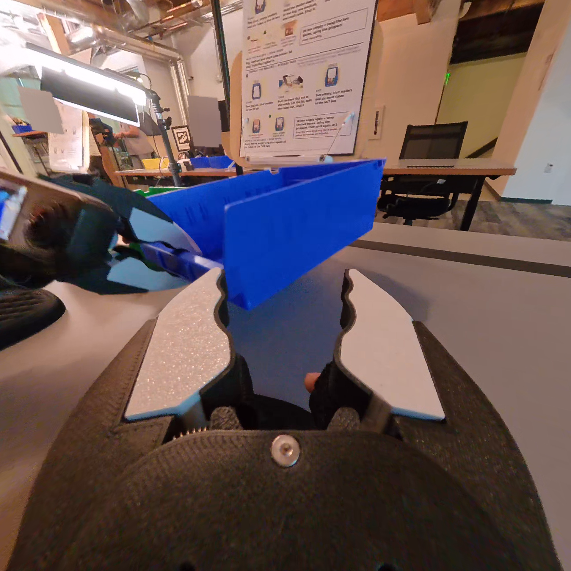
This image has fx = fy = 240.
foreground pick, point (87, 174) vs point (517, 58) - Point (87, 174)
foreground pick, point (285, 292) vs point (557, 17) - Point (285, 292)
foreground pick, point (50, 345) vs point (549, 210) - Point (50, 345)
point (352, 205) z-depth - 30.1 cm
Distance (point (517, 58), point (50, 345)) - 736.2 cm
